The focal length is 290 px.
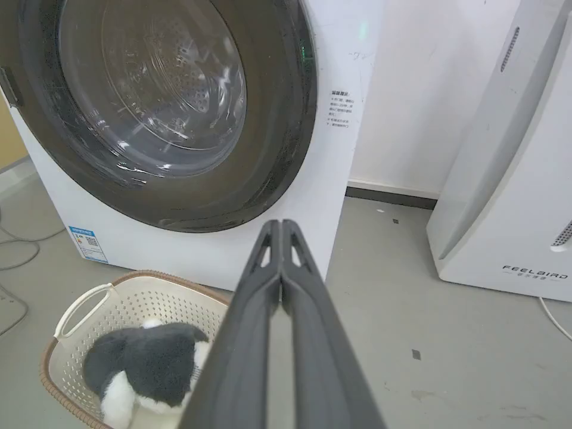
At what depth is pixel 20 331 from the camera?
1.942 feet

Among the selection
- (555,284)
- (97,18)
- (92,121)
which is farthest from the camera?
(555,284)

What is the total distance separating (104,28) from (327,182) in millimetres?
406

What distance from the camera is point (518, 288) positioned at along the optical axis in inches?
28.60

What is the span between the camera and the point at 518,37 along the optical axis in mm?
524

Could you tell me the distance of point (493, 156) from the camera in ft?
1.914

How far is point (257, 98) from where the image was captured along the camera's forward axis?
1.230ft

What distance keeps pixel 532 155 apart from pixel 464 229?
0.747 ft

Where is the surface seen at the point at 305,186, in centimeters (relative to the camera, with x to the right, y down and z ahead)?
(3.0, -4.5, 46.2)

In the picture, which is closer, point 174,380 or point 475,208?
point 174,380

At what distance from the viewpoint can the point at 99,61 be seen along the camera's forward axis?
1.456ft

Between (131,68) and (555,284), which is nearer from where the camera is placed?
(131,68)

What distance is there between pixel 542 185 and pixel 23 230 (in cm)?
130.5

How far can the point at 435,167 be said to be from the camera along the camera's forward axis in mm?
926

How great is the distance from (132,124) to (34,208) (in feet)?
2.324

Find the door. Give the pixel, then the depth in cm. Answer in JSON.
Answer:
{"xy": [276, 119], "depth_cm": 37.5}

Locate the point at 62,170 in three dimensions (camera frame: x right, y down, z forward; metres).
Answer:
(-0.403, -0.080, 0.505)

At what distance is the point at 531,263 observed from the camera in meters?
0.664
